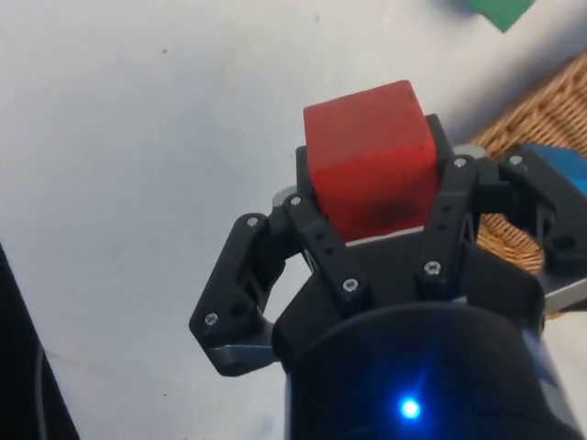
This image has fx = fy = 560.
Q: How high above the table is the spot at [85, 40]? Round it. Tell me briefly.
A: Relative to the table, the height of the spot at [85, 40] is 0 inches.
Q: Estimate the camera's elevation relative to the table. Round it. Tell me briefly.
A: The lens's height over the table is 16 inches.
